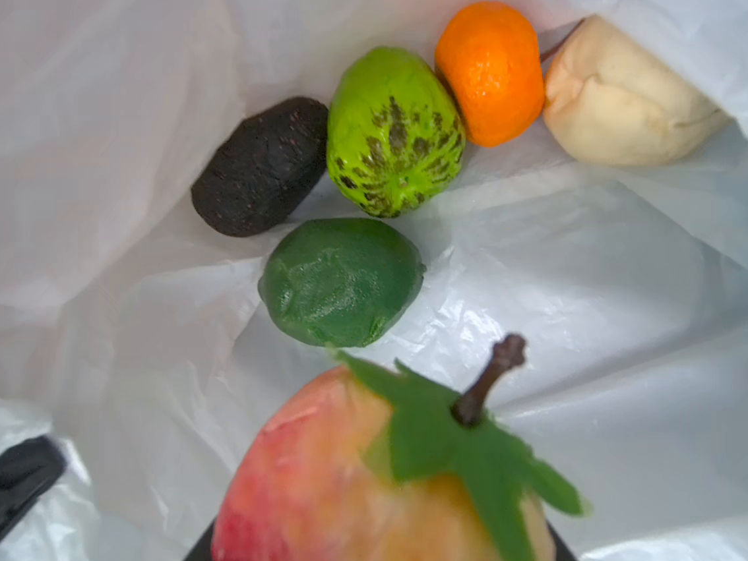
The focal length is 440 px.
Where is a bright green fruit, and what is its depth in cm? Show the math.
Pixel: (396, 134)
Edge pixels: (330, 175), (447, 91)
Size in the image = √((447 − 330)² + (175 − 91)²) = 144 px
Physical size ≈ 6.6 cm
Depth = focal length × physical size / size in the image = 440 × 6.6 / 144 = 20.2 cm
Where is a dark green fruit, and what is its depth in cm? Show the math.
Pixel: (343, 274)
Edge pixels: (295, 338), (383, 223)
Size in the image = √((383 − 295)² + (338 − 223)²) = 145 px
Physical size ≈ 7.1 cm
Depth = focal length × physical size / size in the image = 440 × 7.1 / 145 = 21.5 cm
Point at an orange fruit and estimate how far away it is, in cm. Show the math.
Pixel: (489, 43)
Edge pixels: (451, 89), (539, 50)
Size in the image = √((539 − 451)² + (89 − 50)²) = 96 px
Physical size ≈ 4.1 cm
Depth = focal length × physical size / size in the image = 440 × 4.1 / 96 = 18.8 cm
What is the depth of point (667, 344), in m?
0.221
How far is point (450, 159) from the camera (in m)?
0.212
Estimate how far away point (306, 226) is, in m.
0.224
